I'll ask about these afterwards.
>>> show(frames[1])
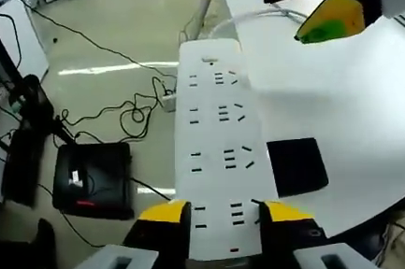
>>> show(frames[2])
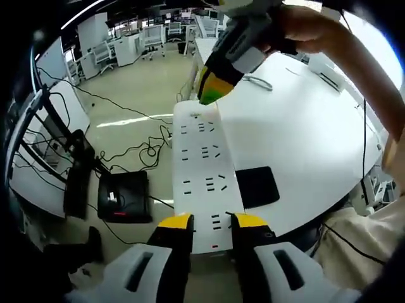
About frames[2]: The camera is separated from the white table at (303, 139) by 0.218 meters.
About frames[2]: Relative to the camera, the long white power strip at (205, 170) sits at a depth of 0.150 meters.
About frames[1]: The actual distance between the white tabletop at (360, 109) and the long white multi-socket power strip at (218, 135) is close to 0.196 meters.
